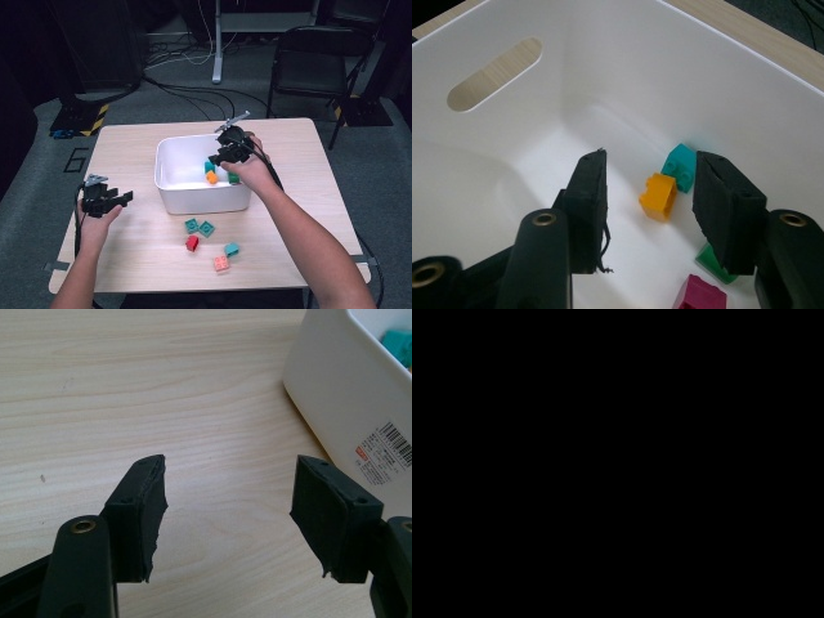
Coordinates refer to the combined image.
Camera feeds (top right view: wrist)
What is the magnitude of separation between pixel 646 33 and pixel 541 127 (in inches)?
5.75

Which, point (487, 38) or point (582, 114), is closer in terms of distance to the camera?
point (487, 38)

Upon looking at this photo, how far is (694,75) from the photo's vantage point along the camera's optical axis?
19.0 cm

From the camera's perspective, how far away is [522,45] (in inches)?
14.43

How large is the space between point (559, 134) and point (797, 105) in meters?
0.217

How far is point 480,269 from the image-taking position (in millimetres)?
62

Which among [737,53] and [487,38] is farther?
[487,38]

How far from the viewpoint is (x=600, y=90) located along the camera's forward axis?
289 millimetres

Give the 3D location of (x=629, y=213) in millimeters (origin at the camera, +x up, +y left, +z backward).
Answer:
(-54, -10, -259)

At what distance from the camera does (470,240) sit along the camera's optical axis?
17.9 centimetres

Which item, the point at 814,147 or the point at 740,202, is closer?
the point at 740,202

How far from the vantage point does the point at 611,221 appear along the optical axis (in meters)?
0.256

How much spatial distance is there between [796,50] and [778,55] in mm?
25

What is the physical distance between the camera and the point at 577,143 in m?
0.292

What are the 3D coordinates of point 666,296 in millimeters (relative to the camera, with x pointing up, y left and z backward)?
(-116, -40, -226)

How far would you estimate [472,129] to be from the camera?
0.227 meters

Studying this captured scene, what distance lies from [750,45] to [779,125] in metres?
0.229
